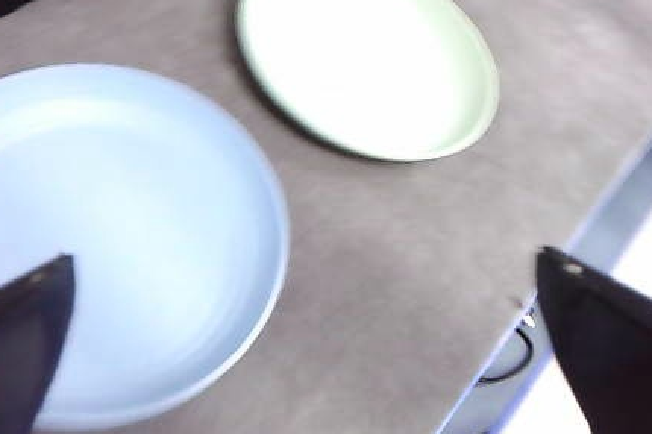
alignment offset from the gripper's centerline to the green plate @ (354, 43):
4 centimeters right, 5 centimeters down
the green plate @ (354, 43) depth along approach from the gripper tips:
41 centimeters
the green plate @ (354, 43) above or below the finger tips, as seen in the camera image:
above
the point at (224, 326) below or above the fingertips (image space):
below
